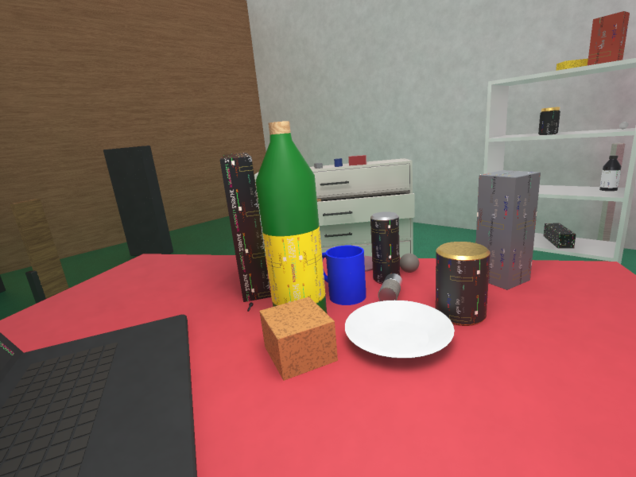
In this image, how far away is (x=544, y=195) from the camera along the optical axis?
5.285 ft

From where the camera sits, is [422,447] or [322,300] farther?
[322,300]

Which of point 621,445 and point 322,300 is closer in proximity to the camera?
point 621,445

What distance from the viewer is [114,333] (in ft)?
1.84

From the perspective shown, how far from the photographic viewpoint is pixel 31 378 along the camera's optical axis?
46.3 centimetres

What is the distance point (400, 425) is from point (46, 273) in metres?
2.63

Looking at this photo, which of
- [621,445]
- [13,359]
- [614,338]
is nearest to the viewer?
[621,445]

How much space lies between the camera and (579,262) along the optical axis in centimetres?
69.1

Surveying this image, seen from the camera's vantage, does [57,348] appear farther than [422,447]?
Yes

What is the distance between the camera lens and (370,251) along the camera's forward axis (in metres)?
1.96

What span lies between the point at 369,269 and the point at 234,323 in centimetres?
30.9

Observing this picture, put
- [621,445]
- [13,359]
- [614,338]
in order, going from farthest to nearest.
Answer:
1. [13,359]
2. [614,338]
3. [621,445]

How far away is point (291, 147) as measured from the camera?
487mm

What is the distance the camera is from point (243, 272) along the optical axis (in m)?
0.64

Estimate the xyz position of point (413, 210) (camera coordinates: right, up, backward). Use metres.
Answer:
(0.492, 0.146, -1.797)

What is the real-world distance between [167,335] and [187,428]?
0.21 m

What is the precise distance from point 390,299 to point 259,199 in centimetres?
27.6

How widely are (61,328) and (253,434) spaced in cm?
46.8

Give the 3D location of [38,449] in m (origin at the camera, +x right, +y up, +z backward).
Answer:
(-0.281, -0.212, -0.348)

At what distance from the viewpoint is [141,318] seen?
62.7cm

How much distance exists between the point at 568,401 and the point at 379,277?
1.151 feet

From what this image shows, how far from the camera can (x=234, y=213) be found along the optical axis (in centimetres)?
60.5

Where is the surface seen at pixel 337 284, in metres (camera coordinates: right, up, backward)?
(0.034, -0.079, -0.600)
